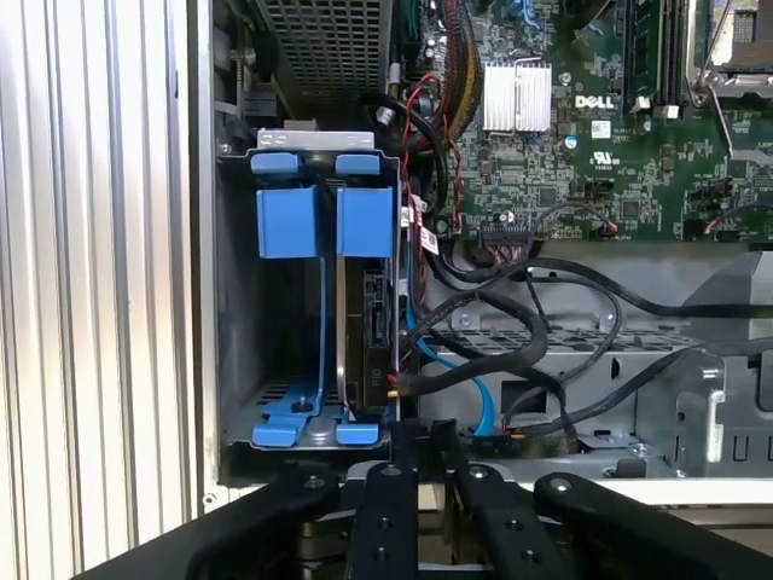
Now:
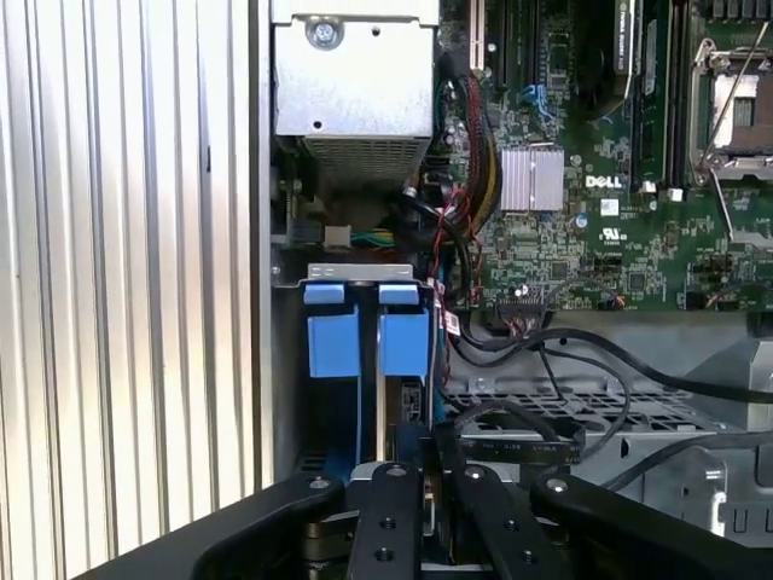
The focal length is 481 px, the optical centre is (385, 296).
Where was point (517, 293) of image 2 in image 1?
[502, 219]
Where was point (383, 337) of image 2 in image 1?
[341, 213]
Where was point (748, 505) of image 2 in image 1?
[749, 431]
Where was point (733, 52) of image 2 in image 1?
out of view
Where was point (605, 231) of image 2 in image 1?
[596, 155]
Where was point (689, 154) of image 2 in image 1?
[685, 72]
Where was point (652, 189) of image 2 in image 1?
[646, 104]
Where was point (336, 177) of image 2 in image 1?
[303, 79]
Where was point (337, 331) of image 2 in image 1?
[290, 206]
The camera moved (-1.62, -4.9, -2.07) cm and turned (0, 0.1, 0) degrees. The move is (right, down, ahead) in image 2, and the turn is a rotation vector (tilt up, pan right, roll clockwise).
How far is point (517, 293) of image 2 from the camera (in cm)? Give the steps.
Same point in image 1: (502, 219)
Lens distortion: small
With the camera's turn undone = (502, 219) rotated by (0, -0.1, 0) degrees = (501, 219)
Parallax in y = 219 - 293 = -74 px
Pixels from centre = 219 - 296 = -77 px
Depth = (focal length × move down - pixels from centre × move ahead) / parallax = (481 × (-4.9) - (-77) × (-2.07)) / (-74) = (-2356.9 - 159.39) / (-74) = -2516.29 / (-74) = 34.0 cm
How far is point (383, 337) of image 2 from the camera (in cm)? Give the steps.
Same point in image 1: (341, 213)
Lens distortion: small
With the camera's turn undone = (341, 213) rotated by (0, -0.1, 0) degrees = (340, 213)
Parallax in y = 213 - 337 = -124 px
Pixels from centre = 213 - 296 = -83 px
Depth = (focal length × move down - pixels from centre × move ahead) / parallax = (481 × (-4.9) - (-83) × (-2.07)) / (-124) = (-2356.9 - 171.81) / (-124) = -2528.71 / (-124) = 20.4 cm
